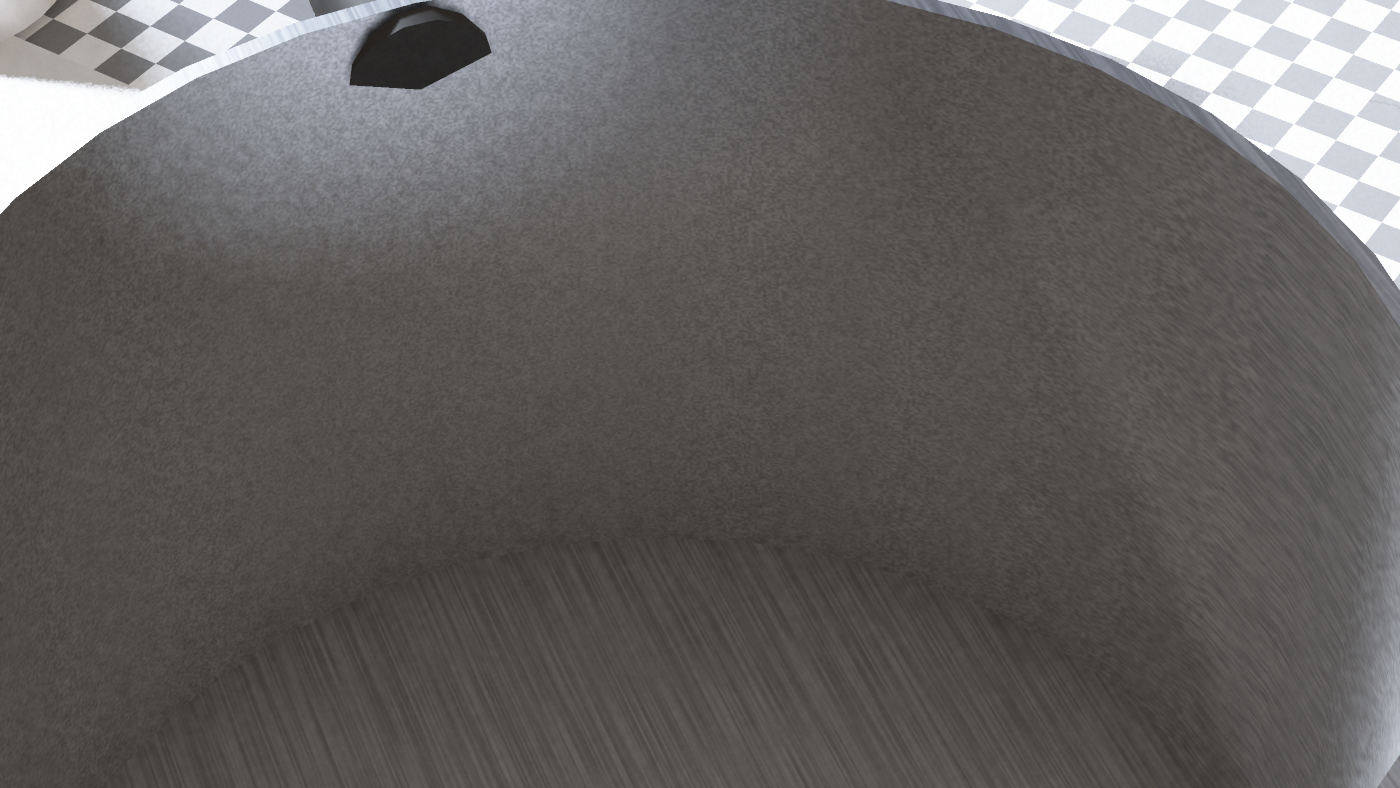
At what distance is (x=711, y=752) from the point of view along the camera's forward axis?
51.7cm

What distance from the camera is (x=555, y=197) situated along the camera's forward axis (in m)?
0.502

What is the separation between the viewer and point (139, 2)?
2.185 feet

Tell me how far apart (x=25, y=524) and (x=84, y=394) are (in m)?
0.020

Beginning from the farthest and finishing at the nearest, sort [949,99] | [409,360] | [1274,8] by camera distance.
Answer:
[1274,8]
[409,360]
[949,99]

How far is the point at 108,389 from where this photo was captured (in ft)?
1.556

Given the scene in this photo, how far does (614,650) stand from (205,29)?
0.623 ft

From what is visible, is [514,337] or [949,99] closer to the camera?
[949,99]

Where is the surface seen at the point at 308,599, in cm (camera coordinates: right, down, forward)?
(-6.3, 3.3, 53.3)

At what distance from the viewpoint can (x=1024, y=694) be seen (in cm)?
52.6

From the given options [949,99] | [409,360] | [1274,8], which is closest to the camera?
[949,99]

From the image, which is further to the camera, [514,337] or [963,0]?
[963,0]

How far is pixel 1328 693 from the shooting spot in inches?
18.30

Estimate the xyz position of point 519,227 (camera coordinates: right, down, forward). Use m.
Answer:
(-0.027, -0.025, 0.504)

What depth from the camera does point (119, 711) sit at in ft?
1.666

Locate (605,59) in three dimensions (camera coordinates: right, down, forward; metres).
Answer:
(-0.014, -0.049, 0.486)

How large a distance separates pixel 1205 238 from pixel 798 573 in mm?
111

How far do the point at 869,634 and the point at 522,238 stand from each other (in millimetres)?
87

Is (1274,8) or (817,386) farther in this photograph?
(1274,8)

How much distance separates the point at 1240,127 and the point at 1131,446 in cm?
15.9

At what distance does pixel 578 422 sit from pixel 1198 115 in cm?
12.4

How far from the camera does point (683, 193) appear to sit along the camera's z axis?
503 millimetres

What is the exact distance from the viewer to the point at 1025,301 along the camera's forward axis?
1.624ft
